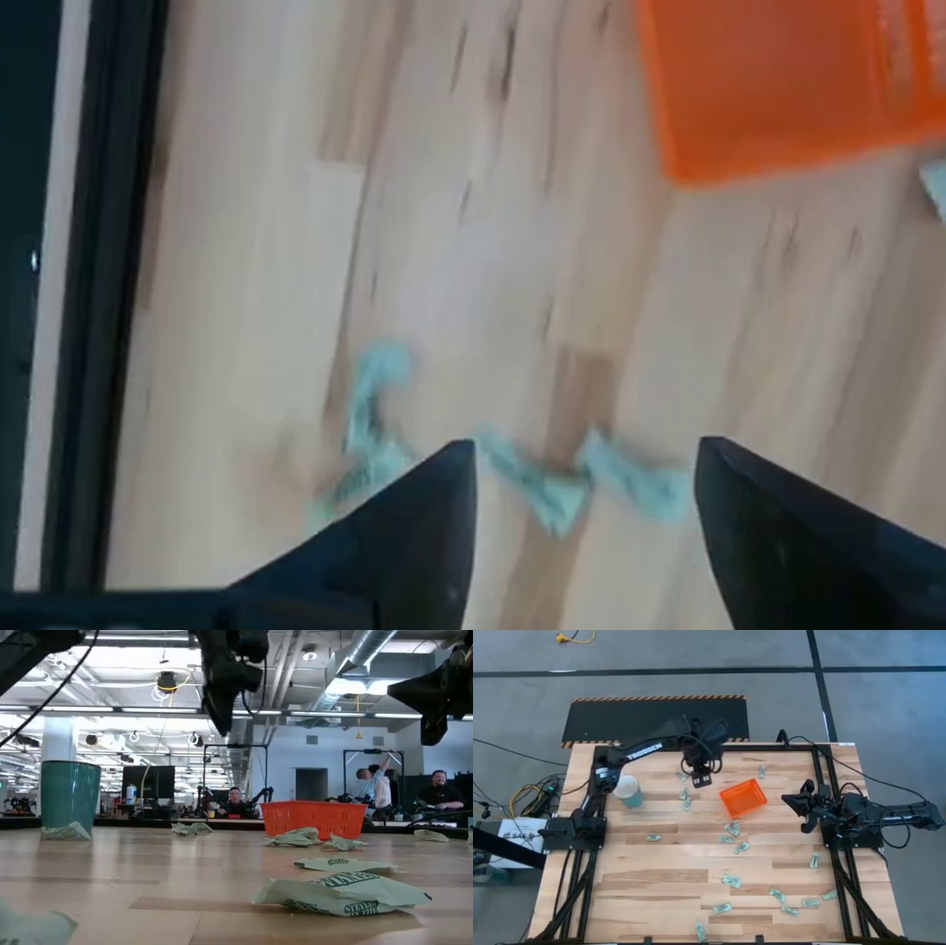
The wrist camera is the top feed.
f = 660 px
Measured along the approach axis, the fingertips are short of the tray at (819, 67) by 7.7 inches.
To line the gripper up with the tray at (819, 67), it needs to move 4.2 inches to the right.
